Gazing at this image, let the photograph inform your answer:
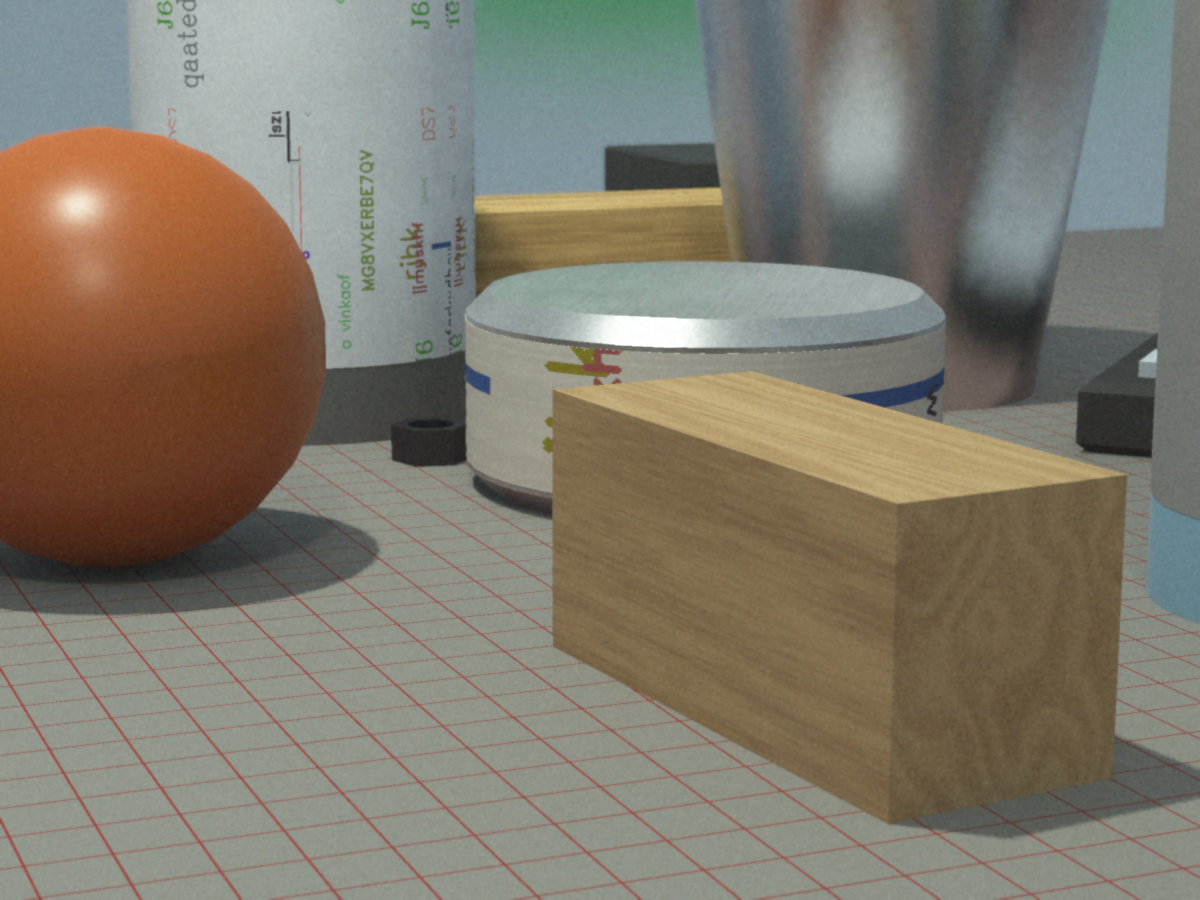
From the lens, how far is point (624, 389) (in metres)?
0.321

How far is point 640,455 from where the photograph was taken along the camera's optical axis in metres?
0.301

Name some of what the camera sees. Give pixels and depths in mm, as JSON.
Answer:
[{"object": "nut", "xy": [429, 441], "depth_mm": 443}]

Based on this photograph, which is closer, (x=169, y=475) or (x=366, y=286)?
(x=169, y=475)

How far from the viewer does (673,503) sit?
0.295 meters

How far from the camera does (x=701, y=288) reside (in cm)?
42.5

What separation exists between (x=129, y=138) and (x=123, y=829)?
131 mm

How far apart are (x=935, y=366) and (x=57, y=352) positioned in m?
0.154

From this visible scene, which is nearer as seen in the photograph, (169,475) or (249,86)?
(169,475)

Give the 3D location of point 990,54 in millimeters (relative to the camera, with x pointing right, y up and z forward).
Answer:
(77, 78, 476)

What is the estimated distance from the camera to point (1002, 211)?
1.605ft

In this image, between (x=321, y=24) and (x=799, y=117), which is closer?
(x=321, y=24)

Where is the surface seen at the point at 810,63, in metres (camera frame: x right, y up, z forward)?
(0.042, 0.077, 0.481)

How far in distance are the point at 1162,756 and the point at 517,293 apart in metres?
0.170

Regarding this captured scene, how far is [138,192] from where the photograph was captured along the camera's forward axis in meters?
0.343

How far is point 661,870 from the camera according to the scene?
0.810 feet

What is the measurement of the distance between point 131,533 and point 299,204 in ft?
0.392

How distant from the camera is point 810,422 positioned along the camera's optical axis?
0.978 feet
